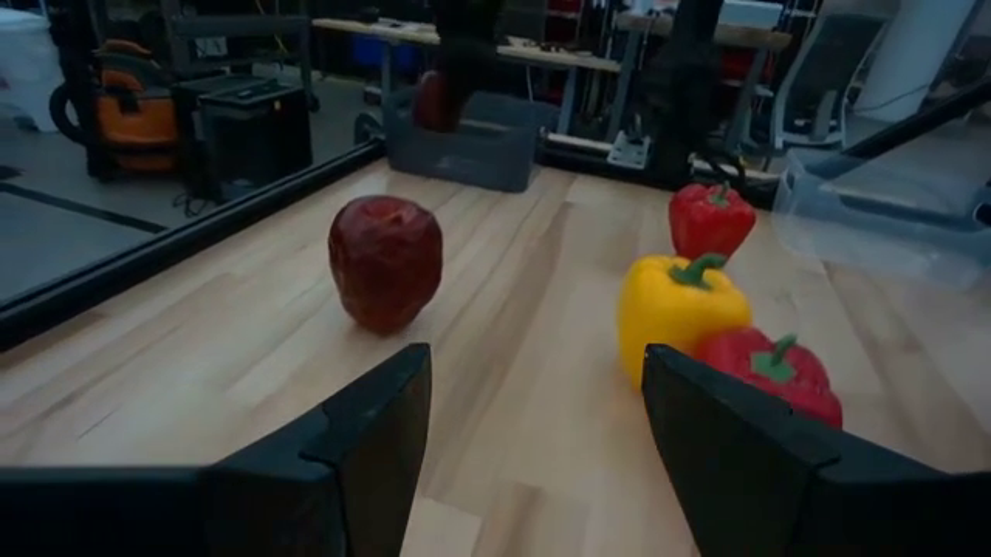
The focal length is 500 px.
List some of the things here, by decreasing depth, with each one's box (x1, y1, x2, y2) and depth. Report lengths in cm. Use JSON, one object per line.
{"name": "office chair", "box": [743, 14, 886, 155], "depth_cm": 247.0}
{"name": "orange vacuum cleaner", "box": [50, 39, 180, 173], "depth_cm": 230.6}
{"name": "black plastic box", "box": [200, 79, 313, 201], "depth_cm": 212.8}
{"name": "clear plastic bin", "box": [382, 88, 557, 192], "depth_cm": 55.8}
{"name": "clear plastic bin", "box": [773, 150, 991, 289], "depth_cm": 48.5}
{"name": "red bell pepper", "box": [669, 184, 756, 260], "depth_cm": 42.9}
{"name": "red apple", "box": [328, 195, 443, 336], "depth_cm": 29.4}
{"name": "yellow bell pepper", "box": [616, 254, 753, 390], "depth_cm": 27.4}
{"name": "wooden workbench", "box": [0, 162, 991, 557], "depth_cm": 27.0}
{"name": "red bell pepper", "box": [695, 328, 842, 429], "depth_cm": 23.3}

